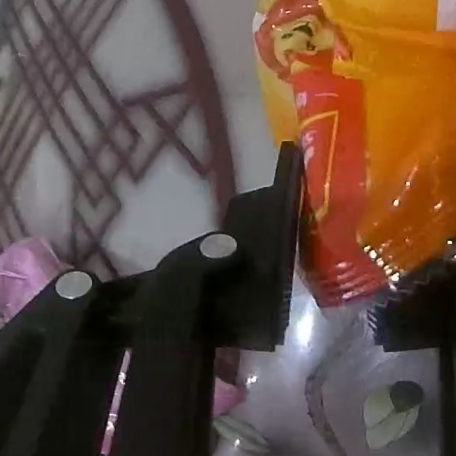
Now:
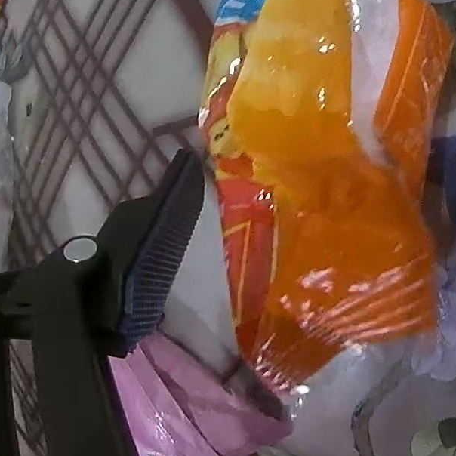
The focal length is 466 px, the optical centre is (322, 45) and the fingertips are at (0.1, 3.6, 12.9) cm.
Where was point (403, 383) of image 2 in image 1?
[356, 344]
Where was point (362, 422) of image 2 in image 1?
[315, 387]
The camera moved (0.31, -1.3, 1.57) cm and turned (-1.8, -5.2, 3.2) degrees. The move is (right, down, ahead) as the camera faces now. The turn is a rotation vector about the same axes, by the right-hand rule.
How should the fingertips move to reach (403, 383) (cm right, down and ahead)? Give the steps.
Same point in image 1: (356, 344)
Lens distortion: too large to triangulate
Depth: about 12.2 cm
Right of the camera: about 2.7 cm
Down from the camera: about 11.1 cm
From the fingertips = (right, down, depth) - fingertips = (2.7, 11.1, 12.2) - (0.1, 3.6, 12.9) = (2.6, 7.5, -0.7) cm
If I closed now, would that point be between the fingertips? no
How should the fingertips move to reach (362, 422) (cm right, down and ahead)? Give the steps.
Same point in image 1: (315, 387)
Lens distortion: too large to triangulate
Depth: about 12.4 cm
Right of the camera: about 1.4 cm
Down from the camera: about 13.3 cm
From the fingertips = (right, down, depth) - fingertips = (1.4, 13.3, 12.4) - (0.1, 3.6, 12.9) = (1.3, 9.7, -0.5) cm
If I closed now, would that point be between the fingertips? no
